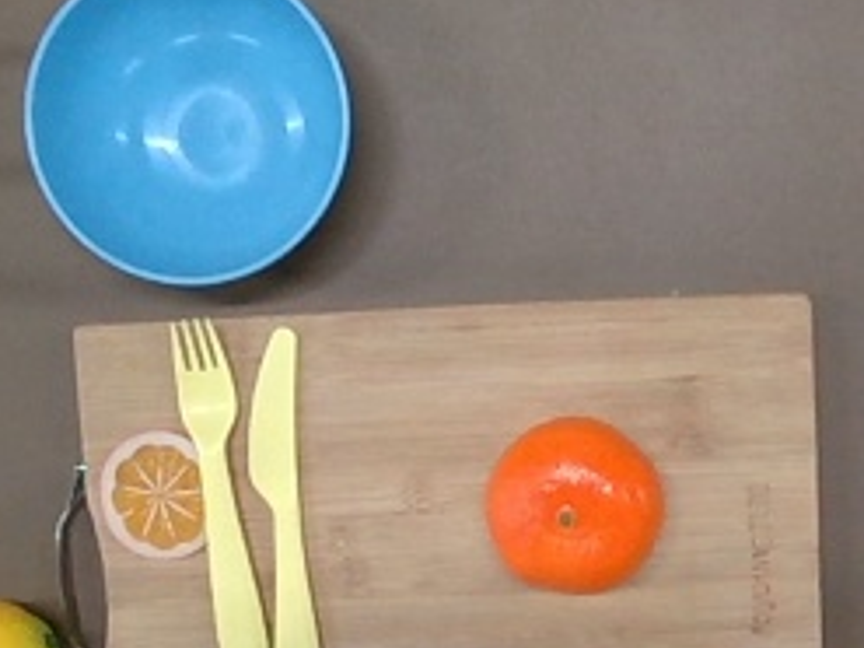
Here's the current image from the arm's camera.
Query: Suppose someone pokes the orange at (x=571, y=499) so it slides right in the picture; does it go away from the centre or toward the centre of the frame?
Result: away from the centre
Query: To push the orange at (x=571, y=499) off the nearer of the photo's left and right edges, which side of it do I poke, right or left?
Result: left
